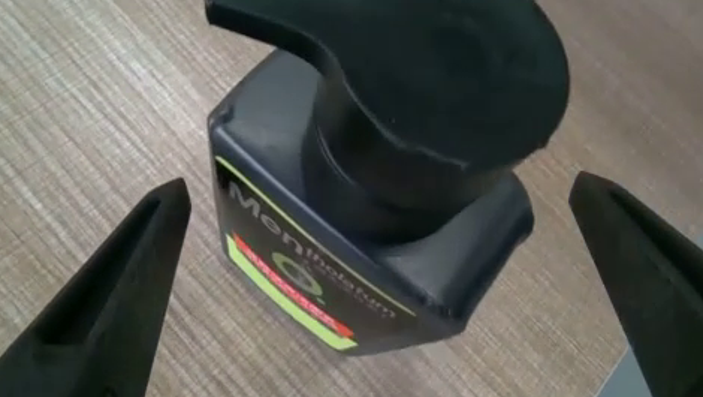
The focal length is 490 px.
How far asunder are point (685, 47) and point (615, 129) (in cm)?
8.9

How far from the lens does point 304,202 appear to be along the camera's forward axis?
0.094 meters

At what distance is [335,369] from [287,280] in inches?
2.42

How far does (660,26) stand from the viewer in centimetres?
30.0

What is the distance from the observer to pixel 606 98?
0.266 m

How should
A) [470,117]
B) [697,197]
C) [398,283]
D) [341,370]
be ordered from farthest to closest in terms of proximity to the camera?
[697,197] > [341,370] > [398,283] > [470,117]

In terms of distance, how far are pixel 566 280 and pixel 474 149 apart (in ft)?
0.599

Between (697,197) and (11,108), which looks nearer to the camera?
(11,108)

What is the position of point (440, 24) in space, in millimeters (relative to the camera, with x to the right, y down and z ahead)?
(12, -24, 68)

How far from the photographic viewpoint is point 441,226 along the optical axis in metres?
0.095

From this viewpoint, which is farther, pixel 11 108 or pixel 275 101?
pixel 11 108

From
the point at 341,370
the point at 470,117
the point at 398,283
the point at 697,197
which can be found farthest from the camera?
the point at 697,197

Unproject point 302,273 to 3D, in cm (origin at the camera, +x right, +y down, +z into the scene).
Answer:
(-1.2, 1.9, 12.4)

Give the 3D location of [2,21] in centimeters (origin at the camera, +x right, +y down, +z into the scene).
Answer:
(-13.9, -7.0, 19.2)

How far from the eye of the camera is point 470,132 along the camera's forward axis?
2.49 inches

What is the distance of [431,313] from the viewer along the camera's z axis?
9.7 centimetres

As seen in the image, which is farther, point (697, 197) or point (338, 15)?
point (697, 197)

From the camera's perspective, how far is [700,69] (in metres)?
0.292

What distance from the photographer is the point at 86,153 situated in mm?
183

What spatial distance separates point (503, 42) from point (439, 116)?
1.5 centimetres

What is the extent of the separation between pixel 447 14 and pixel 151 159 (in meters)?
0.152

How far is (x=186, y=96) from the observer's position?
20.2 centimetres

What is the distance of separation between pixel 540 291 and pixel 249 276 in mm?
127
